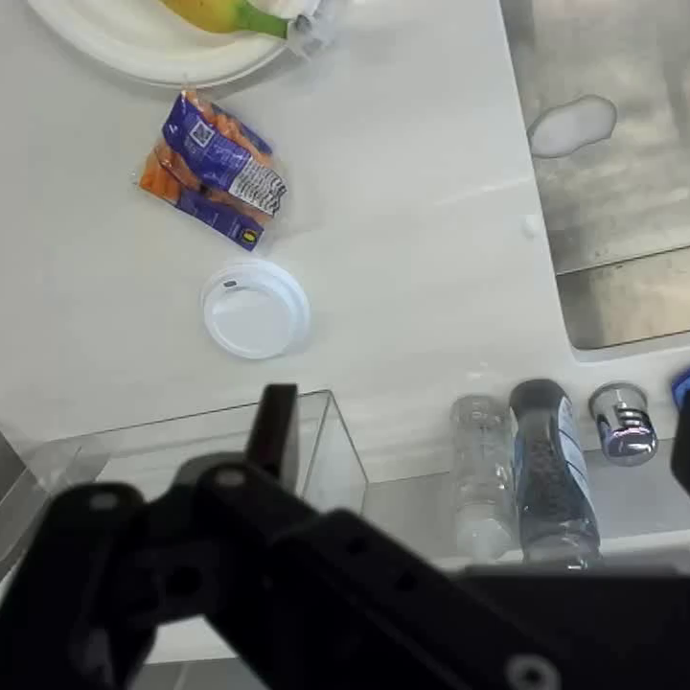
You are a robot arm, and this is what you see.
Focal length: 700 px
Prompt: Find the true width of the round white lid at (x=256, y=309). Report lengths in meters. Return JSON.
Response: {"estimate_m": 0.088}

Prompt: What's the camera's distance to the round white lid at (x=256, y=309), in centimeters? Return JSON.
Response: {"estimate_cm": 56.3}

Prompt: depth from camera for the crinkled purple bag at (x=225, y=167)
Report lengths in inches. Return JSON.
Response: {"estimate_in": 18.7}

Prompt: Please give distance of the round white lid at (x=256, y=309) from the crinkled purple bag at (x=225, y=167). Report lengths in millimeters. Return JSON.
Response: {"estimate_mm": 127}

